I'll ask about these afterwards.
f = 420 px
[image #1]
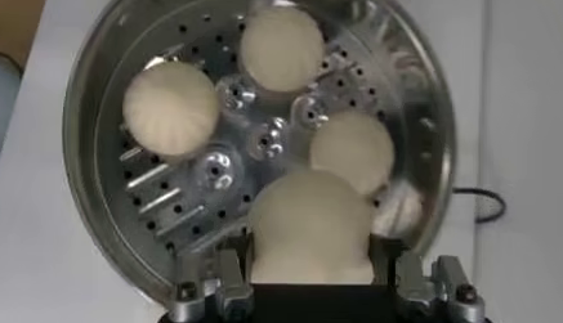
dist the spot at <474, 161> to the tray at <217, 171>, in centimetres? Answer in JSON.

{"estimate_cm": 38.8}

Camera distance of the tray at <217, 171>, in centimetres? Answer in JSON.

{"estimate_cm": 36.8}

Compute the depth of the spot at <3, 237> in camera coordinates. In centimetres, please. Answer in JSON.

{"estimate_cm": 46.0}

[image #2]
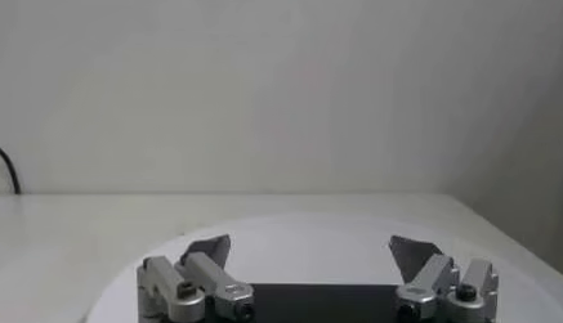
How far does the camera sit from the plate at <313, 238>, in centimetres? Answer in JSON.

{"estimate_cm": 43.1}

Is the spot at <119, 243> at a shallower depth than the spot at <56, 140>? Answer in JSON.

{"estimate": true}

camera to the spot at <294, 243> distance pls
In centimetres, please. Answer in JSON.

{"estimate_cm": 42.3}

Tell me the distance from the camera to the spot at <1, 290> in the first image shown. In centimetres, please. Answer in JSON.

{"estimate_cm": 44.9}

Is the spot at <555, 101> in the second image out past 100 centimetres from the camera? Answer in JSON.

{"estimate": false}

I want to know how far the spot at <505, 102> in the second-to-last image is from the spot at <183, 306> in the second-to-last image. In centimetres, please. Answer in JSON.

{"estimate_cm": 57.8}

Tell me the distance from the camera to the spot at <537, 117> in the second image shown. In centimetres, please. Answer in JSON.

{"estimate_cm": 60.4}

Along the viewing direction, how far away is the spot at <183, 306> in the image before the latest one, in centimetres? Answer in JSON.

{"estimate_cm": 14.5}

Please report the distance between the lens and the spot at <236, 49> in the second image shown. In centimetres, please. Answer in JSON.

{"estimate_cm": 57.2}

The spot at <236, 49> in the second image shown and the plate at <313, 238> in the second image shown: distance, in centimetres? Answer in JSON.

{"estimate_cm": 28.7}

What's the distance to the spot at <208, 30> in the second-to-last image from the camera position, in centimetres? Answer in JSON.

{"estimate_cm": 39.0}

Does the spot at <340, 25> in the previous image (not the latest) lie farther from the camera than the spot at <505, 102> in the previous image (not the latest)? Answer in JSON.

{"estimate": false}

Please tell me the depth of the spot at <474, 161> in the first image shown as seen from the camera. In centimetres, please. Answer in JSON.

{"estimate_cm": 58.0}

